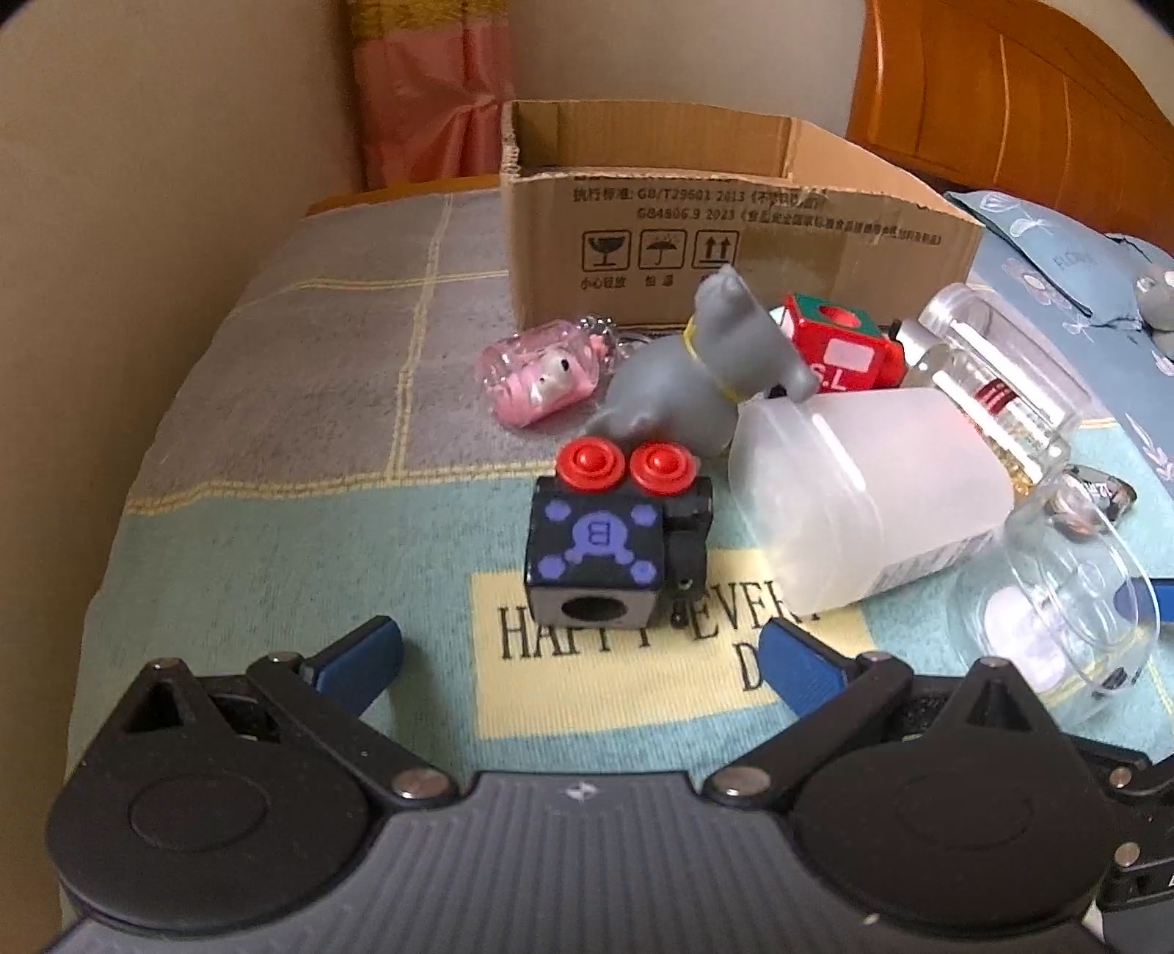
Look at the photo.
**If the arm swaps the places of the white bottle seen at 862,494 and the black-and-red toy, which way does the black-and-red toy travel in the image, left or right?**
right

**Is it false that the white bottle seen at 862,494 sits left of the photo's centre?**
yes

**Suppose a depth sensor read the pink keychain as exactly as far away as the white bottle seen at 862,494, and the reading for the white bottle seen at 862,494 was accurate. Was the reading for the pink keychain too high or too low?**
too low

